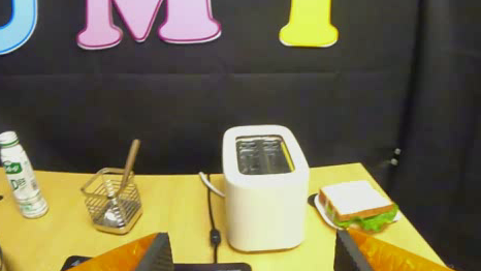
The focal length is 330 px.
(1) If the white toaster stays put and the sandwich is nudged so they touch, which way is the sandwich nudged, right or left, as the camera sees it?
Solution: left
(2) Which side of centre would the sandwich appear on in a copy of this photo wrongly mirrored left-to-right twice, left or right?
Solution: right
